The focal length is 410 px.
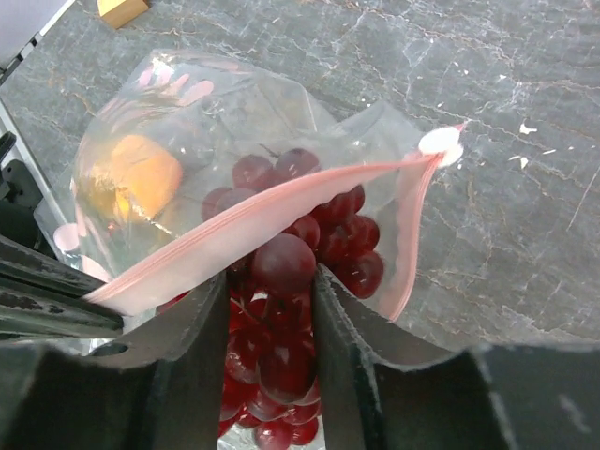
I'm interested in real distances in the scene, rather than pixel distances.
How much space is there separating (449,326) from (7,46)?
2.150ft

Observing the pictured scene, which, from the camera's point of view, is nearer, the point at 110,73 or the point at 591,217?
the point at 591,217

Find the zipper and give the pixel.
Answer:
[255,220]

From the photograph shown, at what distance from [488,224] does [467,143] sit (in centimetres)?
6.4

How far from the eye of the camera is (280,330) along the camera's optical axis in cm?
13.6

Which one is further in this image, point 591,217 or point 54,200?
point 54,200

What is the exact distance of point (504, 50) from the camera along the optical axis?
0.321m

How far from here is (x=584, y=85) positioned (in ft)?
0.979

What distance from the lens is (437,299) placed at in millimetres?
297

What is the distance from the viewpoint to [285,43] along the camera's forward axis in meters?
0.382

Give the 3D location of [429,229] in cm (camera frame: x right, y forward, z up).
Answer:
(9.6, 30.9, -0.3)

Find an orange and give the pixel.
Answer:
(142,178)

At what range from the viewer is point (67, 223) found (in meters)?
0.404

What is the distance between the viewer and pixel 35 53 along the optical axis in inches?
19.52

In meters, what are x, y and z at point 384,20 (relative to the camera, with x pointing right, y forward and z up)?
(0.073, 0.356, 0.178)

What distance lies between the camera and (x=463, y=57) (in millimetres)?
329

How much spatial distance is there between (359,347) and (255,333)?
2.68 inches

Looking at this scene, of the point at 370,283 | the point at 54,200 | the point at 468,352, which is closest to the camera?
the point at 468,352

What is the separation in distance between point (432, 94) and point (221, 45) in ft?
0.701
